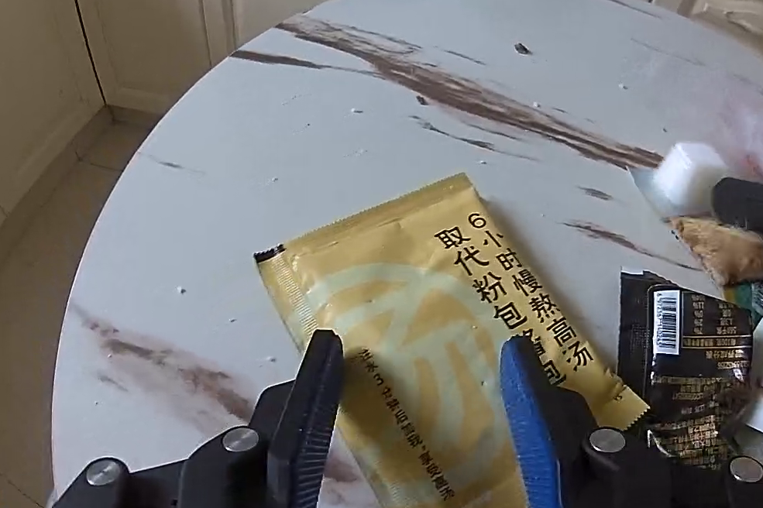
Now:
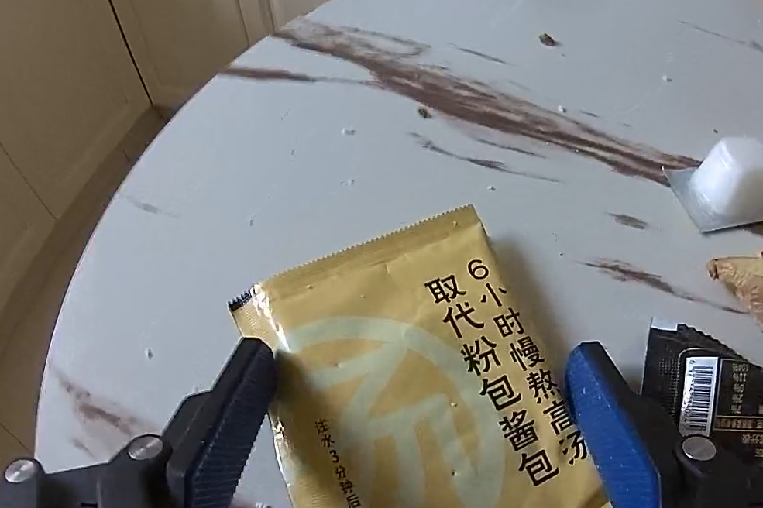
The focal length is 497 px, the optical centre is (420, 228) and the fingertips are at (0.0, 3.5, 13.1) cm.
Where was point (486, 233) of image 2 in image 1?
[479, 195]
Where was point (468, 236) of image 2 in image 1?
[464, 196]
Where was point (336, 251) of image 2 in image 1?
[353, 213]
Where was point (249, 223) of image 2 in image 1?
[274, 180]
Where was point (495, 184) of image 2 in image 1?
[485, 160]
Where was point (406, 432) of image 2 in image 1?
[437, 353]
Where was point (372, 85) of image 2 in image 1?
[373, 75]
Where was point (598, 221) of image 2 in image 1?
[571, 192]
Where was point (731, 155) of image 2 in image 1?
[688, 157]
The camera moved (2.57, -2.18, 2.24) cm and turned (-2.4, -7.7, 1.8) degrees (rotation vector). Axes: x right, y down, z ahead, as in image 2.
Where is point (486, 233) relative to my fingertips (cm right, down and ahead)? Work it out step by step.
Match in image 1: (479, 195)
Lens distortion: small
Corrected for the turn = (479, 195) rotated by (2.4, 7.7, -1.8) degrees = (547, 170)
Shift in y = 170 - 233 = -63 px
Pixels from centre = 170 - 228 = -58 px
Depth = (focal length · move down - pixels from centre · move ahead) / shift = (497 · (-2.18) - (-58) · 2.24) / (-63) = (-1083.46 - (-129.92)) / (-63) = -953.54 / (-63) = 15.1 cm
Right of the camera = (x - centre x) · depth / focal length = (486 - 420) · 15.1 / 497 = 2.0 cm
Down from the camera = (y - centre y) · depth / focal length = (233 - 228) · 15.1 / 497 = 0.2 cm
From the fingertips = (right, down, depth) - fingertips = (2.0, 0.2, 15.1) - (0.0, 3.5, 13.1) = (2.0, -3.3, 2.0) cm
Would closing now pinch that exact spot? no
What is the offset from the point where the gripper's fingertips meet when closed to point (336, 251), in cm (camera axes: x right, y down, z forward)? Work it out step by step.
Match in image 1: (353, 213)
Lens distortion: small
Corrected for the turn = (353, 213) rotated by (2.4, 7.7, -1.8) degrees = (419, 193)
Shift in x = 419 - 336 = 83 px
Pixels from centre = 419 - 420 = -1 px
Depth = (focal length · move right - pixels from centre · move ahead) / shift = (497 · 2.57 - (-1) · 2.24) / 83 = (1277.29 - (-2.24)) / 83 = 1279.53 / 83 = 15.4 cm
Right of the camera = (x - centre x) · depth / focal length = (336 - 420) · 15.4 / 497 = -2.6 cm
Down from the camera = (y - centre y) · depth / focal length = (251 - 228) · 15.4 / 497 = 0.7 cm
From the fingertips = (right, down, depth) - fingertips = (-2.6, 0.7, 15.4) - (0.0, 3.5, 13.1) = (-2.6, -2.8, 2.3) cm
Would closing now pinch that exact spot? no
